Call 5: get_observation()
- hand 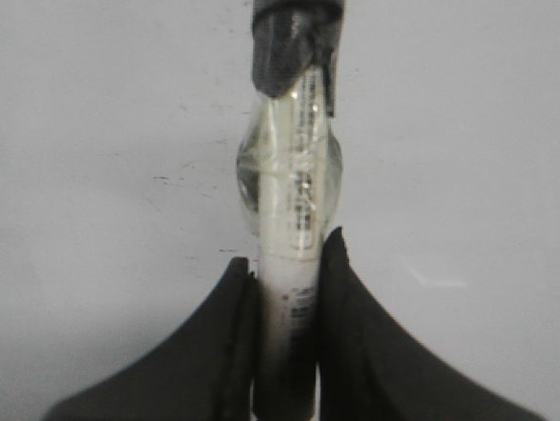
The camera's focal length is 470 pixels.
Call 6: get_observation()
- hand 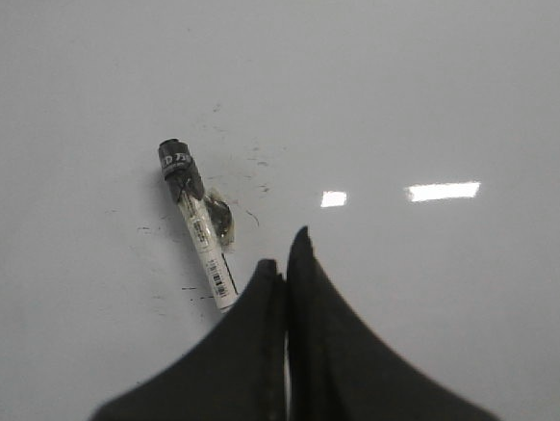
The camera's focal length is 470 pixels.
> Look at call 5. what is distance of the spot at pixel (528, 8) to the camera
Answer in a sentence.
The z-distance from the camera to the spot at pixel (528, 8) is 195 mm.
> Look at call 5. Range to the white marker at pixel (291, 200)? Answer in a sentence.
The white marker at pixel (291, 200) has a depth from the camera of 105 mm.
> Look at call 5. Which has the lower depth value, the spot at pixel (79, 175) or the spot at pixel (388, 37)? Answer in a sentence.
Between the spot at pixel (79, 175) and the spot at pixel (388, 37), the one closer to the camera is the spot at pixel (388, 37).
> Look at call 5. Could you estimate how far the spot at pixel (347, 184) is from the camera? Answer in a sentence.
Measured from the camera, the spot at pixel (347, 184) is 232 mm away.
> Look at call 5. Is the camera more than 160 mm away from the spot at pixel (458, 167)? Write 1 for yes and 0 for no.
1
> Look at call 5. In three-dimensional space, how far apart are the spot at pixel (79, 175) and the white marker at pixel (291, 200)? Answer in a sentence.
Between the spot at pixel (79, 175) and the white marker at pixel (291, 200), the distance is 170 mm.
